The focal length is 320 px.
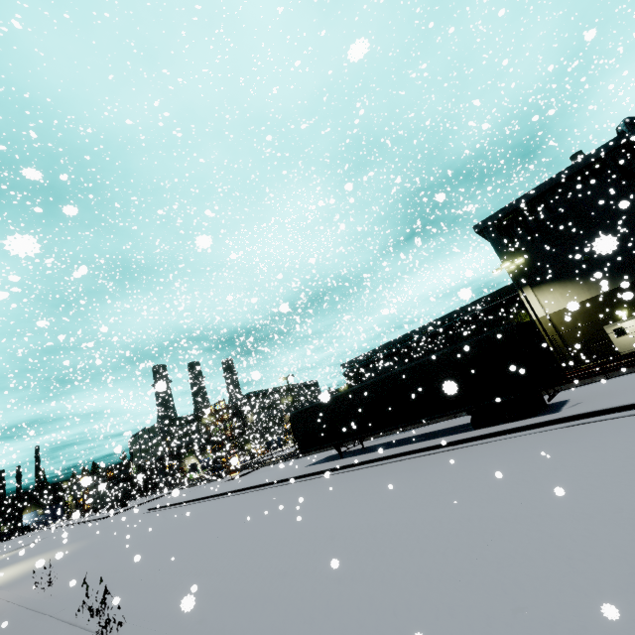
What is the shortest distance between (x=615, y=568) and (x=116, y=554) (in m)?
18.9

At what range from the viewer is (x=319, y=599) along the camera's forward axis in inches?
203

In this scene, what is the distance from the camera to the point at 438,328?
44.0 metres

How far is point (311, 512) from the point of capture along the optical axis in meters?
10.7

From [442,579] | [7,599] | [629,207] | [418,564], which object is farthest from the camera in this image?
[629,207]

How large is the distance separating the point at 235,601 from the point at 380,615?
3.35 meters

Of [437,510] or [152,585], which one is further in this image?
[152,585]

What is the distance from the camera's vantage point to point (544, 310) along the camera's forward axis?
2886 cm

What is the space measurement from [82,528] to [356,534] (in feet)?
154

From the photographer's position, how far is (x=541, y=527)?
509 cm

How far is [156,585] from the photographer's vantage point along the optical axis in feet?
28.1

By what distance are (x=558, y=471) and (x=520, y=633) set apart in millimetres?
5030

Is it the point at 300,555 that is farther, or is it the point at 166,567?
the point at 166,567

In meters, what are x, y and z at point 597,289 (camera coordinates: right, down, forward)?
(23.31, -2.35, 26.41)

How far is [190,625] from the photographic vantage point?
5.75m

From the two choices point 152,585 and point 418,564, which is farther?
point 152,585

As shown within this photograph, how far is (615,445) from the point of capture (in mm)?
7430

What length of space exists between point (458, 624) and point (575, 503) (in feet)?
11.0

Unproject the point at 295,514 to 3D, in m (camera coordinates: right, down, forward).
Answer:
(-0.78, 6.88, 11.09)

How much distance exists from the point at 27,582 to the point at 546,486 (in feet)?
74.1

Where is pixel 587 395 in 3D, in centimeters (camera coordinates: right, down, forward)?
(1120, 323, 1315)

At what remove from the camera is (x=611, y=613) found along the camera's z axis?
2789 mm

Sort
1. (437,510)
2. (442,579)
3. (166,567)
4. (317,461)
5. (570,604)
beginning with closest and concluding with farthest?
(570,604)
(442,579)
(437,510)
(166,567)
(317,461)
